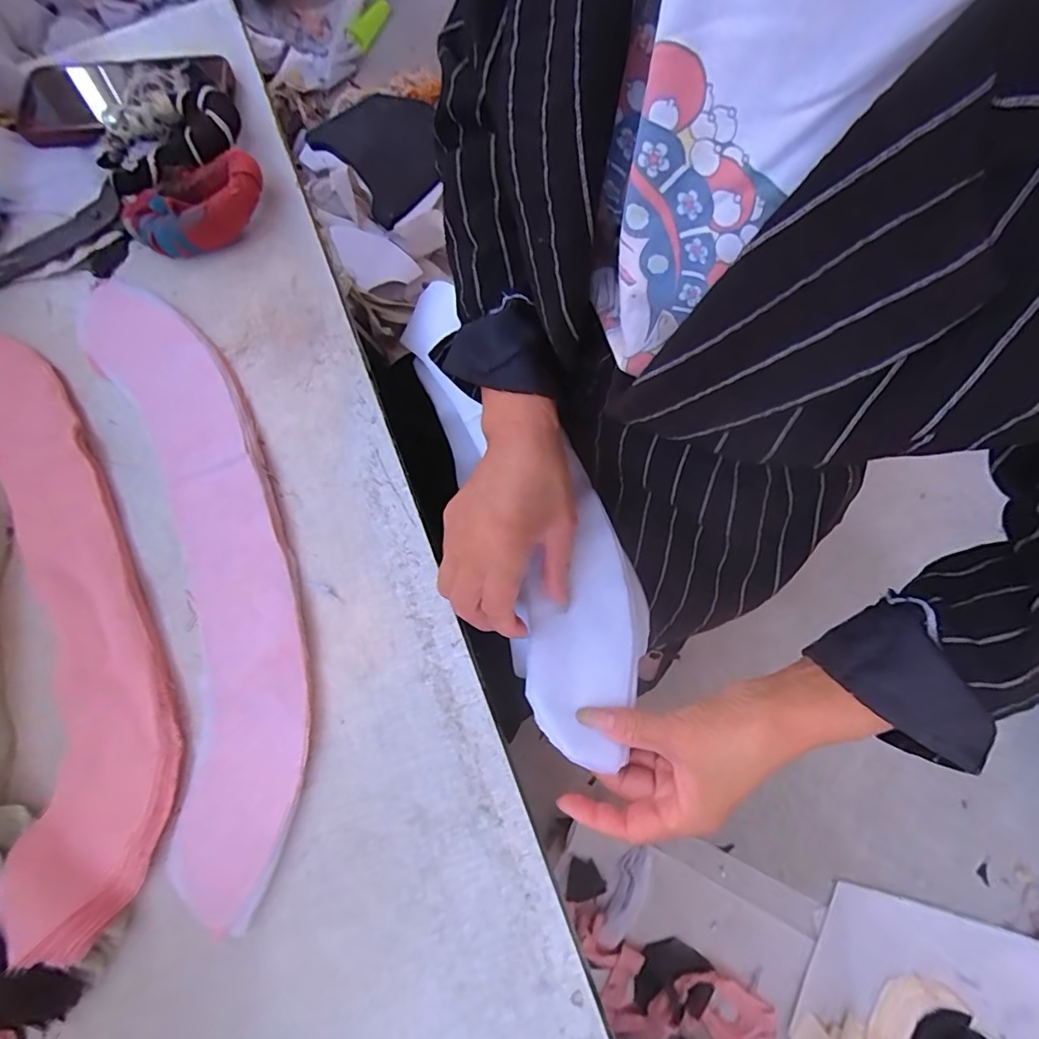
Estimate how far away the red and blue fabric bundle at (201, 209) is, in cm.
40.8
